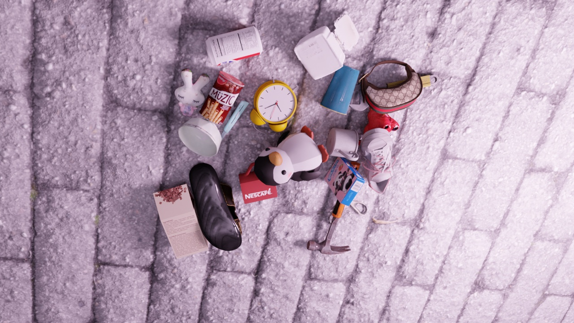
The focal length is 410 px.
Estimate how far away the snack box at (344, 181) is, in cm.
117.5
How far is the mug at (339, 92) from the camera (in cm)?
111.2
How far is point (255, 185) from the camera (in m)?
1.127
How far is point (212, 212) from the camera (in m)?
1.141
